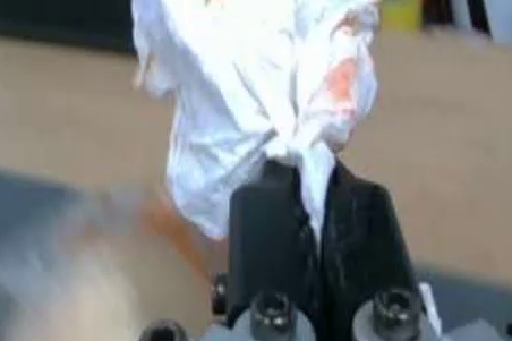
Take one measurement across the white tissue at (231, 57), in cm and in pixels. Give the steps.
Real size ≈ 6.0 cm
Opposite edges: (138, 53), (372, 64)
Size in the image = sqrt((372 - 138)^2 + (64 - 53)^2) = 234 px
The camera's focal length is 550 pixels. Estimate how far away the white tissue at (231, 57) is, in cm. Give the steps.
Distance = focal length * real size / size in the image = 550 * 6.0 / 234 = 14.1 cm
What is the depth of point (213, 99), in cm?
12.7
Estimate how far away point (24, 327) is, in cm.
18.4
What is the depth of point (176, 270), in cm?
18.6
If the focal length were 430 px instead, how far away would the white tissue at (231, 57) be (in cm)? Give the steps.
Distance = focal length * real size / size in the image = 430 * 6.0 / 234 = 11.0 cm
